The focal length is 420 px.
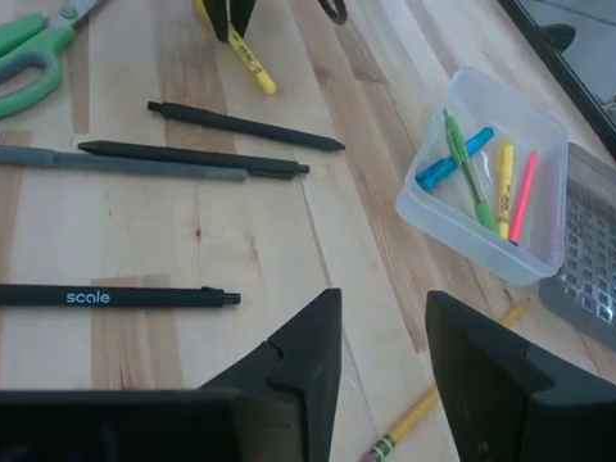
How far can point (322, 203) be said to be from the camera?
0.30 meters

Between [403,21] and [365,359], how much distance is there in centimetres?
42.9

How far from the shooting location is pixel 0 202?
231mm

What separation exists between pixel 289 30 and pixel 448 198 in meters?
0.23

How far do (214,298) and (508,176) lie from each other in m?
0.29

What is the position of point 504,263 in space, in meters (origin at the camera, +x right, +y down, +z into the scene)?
(0.146, 0.024, 0.294)

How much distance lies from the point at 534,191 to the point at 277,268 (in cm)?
27.0

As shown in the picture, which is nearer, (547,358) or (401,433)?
(547,358)

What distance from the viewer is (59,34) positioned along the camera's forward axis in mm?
297

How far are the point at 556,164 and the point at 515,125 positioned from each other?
6.7 cm

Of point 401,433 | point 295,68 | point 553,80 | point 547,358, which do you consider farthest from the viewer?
point 553,80

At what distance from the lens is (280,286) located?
0.836 ft

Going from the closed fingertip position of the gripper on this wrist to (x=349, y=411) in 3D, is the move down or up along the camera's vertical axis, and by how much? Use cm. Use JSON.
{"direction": "down", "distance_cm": 8.0}

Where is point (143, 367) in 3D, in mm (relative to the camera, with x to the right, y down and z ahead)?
(-79, 66, 208)

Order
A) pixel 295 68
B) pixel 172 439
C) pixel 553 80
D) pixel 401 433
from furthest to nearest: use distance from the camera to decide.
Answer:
pixel 553 80, pixel 295 68, pixel 401 433, pixel 172 439

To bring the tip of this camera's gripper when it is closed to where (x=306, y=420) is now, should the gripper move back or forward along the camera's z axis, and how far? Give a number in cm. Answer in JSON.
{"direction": "back", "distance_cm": 4.8}

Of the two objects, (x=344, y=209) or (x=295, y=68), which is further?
(x=295, y=68)

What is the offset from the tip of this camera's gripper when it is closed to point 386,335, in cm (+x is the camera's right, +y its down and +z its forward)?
(2.9, 4.7, 15.2)

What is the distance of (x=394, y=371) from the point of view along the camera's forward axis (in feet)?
0.81

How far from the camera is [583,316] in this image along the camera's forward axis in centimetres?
29.9

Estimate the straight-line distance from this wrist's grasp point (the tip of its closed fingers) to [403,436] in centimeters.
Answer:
15.6

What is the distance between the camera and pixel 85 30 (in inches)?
12.51

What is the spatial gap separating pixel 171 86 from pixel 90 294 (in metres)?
0.17

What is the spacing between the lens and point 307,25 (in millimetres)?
422

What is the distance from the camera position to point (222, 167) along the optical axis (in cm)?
28.4

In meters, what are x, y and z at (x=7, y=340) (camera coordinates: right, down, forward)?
(-0.134, 0.049, 0.198)

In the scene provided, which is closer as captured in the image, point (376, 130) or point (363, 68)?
point (376, 130)
